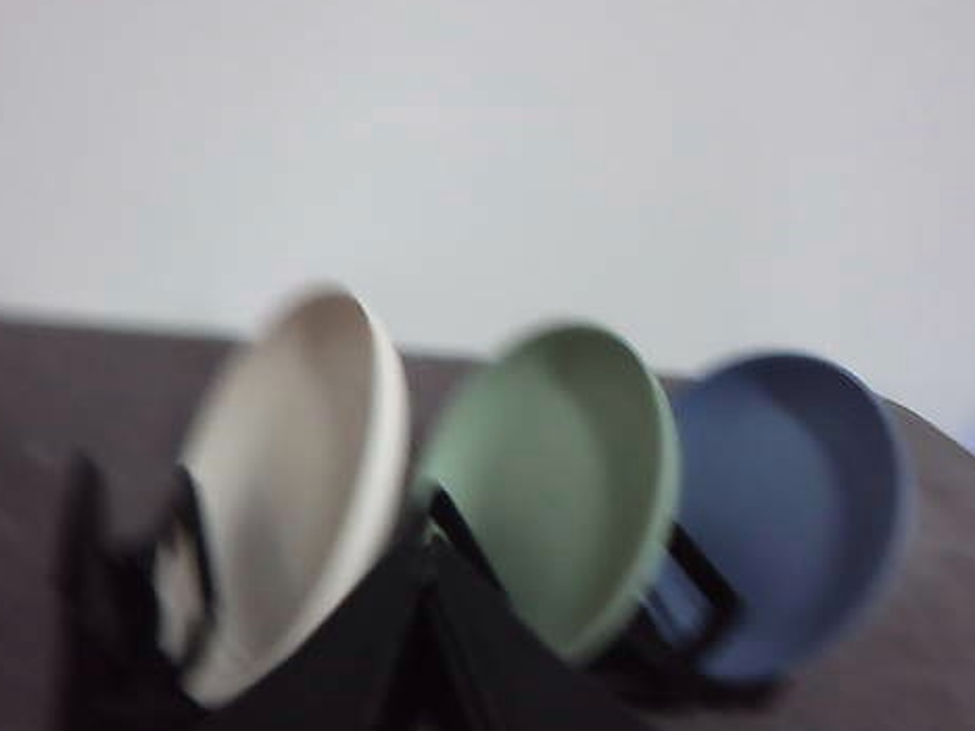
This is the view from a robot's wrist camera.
<question>The blue plate @ (796, 473): how wide?
A) 136 mm
B) 262 mm
C) 964 mm
D) 502 mm</question>
<answer>A</answer>
